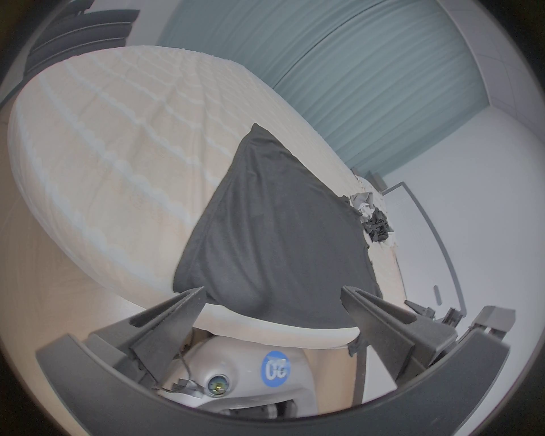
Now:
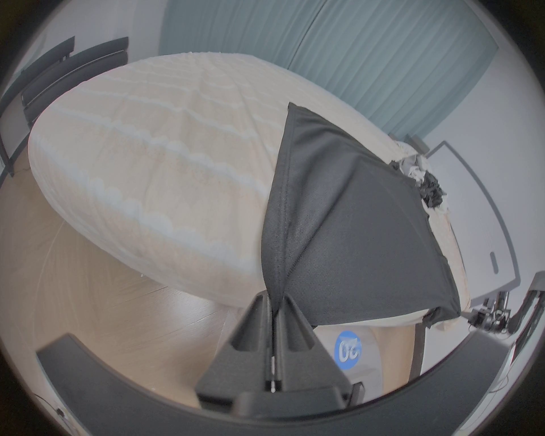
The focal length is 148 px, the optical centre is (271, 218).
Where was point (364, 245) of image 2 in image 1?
[279, 279]
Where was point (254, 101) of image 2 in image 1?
[215, 122]
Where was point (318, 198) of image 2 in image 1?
[241, 233]
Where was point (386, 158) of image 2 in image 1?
[339, 192]
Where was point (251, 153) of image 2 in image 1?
[189, 182]
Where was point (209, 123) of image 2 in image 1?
[160, 142]
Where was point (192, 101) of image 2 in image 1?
[154, 113]
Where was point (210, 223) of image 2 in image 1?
[136, 245]
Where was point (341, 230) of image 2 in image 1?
[256, 264]
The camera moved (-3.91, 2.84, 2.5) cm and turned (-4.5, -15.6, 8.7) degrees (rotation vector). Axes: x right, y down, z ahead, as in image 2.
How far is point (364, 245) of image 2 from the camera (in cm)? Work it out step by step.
Match in image 1: (279, 279)
Lens distortion: too large to triangulate
Estimated depth ~ 16.1 cm
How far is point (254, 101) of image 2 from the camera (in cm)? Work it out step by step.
Match in image 1: (215, 122)
Lens distortion: too large to triangulate
Estimated depth ~ 25.2 cm
